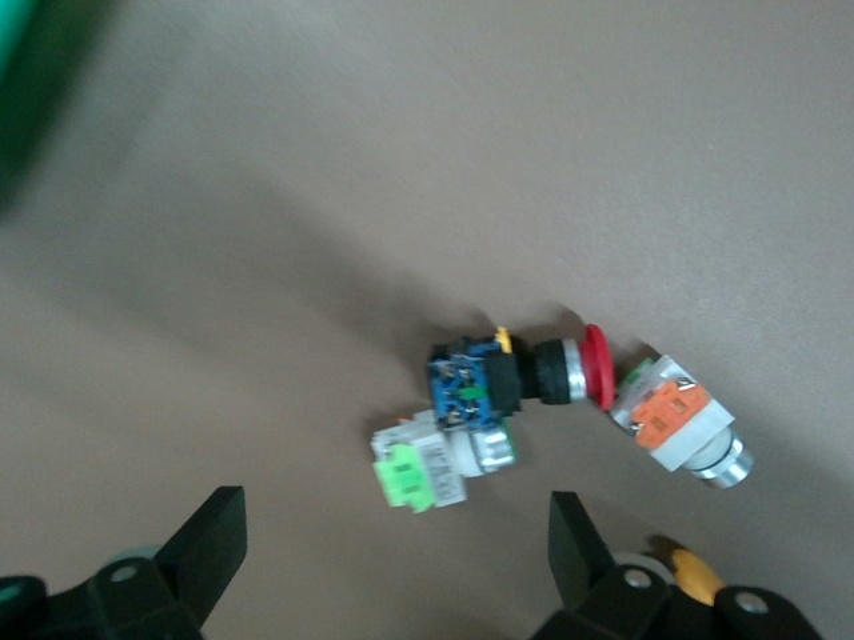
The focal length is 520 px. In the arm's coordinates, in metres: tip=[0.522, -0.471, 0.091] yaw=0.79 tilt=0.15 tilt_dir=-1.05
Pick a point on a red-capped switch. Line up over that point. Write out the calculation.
Red-capped switch: at (527, 379)
Where the gripper would land: (415, 419)
Error right in the picture ≈ 0.050 m
Error up in the picture ≈ 0.024 m
Picture right, in the arm's axes = (cos(yaw), sin(yaw)) = (cos(0.79), sin(0.79)) = (0.704, 0.710)
Picture up, in the arm's axes = (-sin(yaw), cos(yaw)) = (-0.710, 0.704)
Move = error right × picture right + error up × picture up = 0.050 × (0.704, 0.710) + 0.024 × (-0.710, 0.704) = (0.018, 0.052) m
Target = tip + move = (0.522, -0.471) + (0.018, 0.052) = (0.540, -0.419) m
Distance to move = √(0.018² + 0.052²) = 0.055 m
Lined up before the move (within 0.02 m)? 0.055 ≥ 0.02, so no
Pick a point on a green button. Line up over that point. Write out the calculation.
Green button: at (424, 467)
Where the gripper would land: (415, 419)
Error right in the picture ≈ 0.005 m
Error up in the picture ≈ -0.018 m
Picture right, in the arm's axes = (cos(yaw), sin(yaw)) = (cos(0.79), sin(0.79)) = (0.704, 0.710)
Picture up, in the arm's axes = (-sin(yaw), cos(yaw)) = (-0.710, 0.704)
Move = error right × picture right + error up × picture up = 0.005 × (0.704, 0.710) + (-0.018) × (-0.710, 0.704) = (0.016, -0.009) m
Target = tip + move = (0.522, -0.471) + (0.016, -0.009) = (0.538, -0.480) m
Distance to move = √(0.016² + (-0.009)²) = 0.018 m
Lined up before the move (within 0.02 m)? 0.018 < 0.02, so yes
